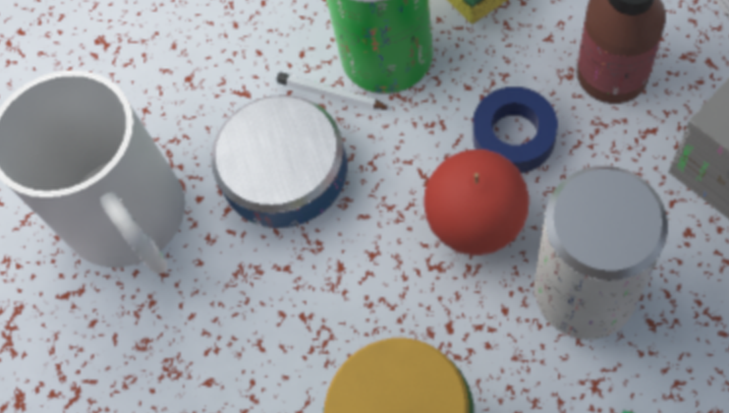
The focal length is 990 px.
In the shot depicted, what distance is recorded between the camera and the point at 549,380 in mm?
610

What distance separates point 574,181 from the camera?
52.8cm

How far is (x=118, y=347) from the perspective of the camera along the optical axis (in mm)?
649

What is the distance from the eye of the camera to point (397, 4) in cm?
60.1

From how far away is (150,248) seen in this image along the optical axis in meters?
0.59

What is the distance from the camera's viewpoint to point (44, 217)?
1.981ft

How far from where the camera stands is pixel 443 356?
51.2 cm

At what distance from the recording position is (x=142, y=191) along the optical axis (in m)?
0.61

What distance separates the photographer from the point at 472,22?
0.71m
